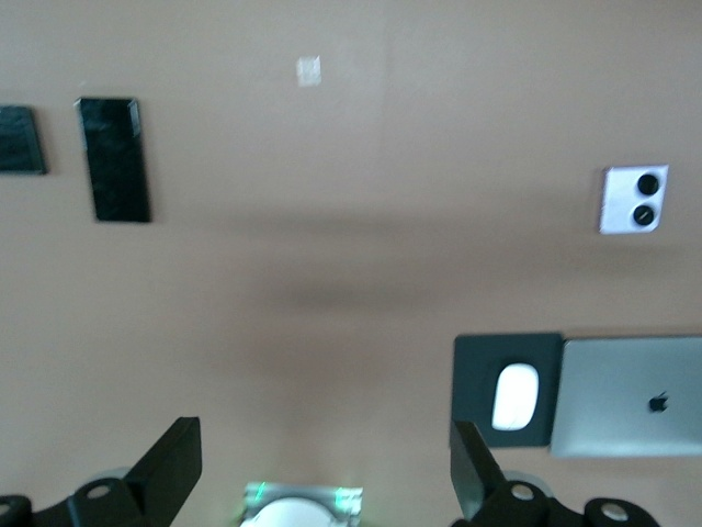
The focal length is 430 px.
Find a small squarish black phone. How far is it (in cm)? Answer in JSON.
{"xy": [20, 139], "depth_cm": 53.0}
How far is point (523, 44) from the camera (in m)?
0.50
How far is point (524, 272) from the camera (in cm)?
59.0
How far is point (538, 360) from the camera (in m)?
0.63
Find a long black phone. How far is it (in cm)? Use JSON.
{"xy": [113, 159], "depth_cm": 54.1}
